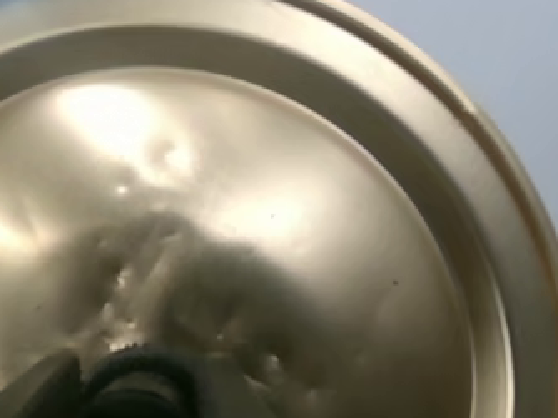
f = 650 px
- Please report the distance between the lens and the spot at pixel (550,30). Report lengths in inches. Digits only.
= 18
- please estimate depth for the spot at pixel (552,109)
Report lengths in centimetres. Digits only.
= 45
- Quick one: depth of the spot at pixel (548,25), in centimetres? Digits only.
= 45
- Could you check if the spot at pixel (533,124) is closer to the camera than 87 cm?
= yes
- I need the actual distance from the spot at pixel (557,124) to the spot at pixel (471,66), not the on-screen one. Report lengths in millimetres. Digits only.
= 70
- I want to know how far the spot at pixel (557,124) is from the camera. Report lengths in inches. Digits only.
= 18
